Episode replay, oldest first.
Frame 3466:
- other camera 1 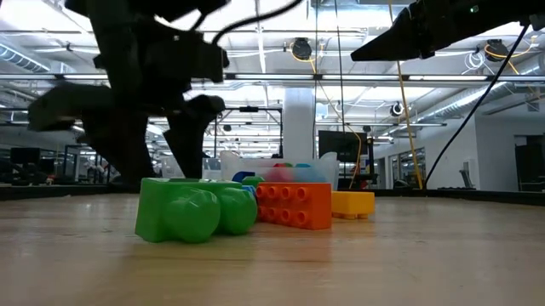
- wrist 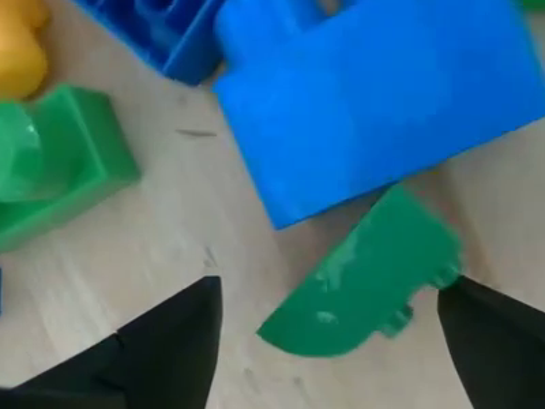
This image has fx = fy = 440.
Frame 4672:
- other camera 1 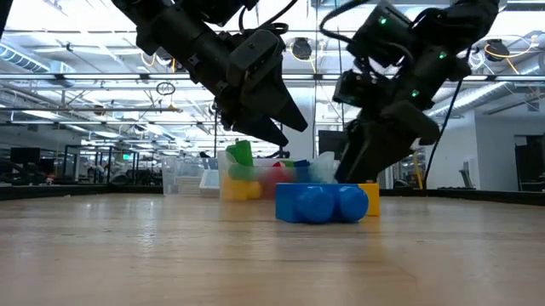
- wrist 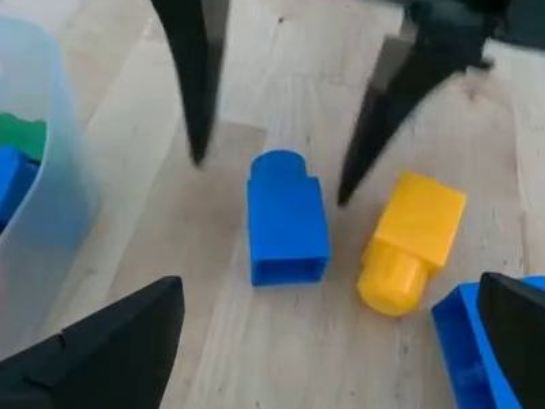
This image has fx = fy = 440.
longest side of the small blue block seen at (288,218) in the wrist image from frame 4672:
2.5 inches
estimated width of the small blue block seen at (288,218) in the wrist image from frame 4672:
1.3 inches
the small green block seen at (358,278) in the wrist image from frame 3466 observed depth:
4.2 inches
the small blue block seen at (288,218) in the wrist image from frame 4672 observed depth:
7.4 inches
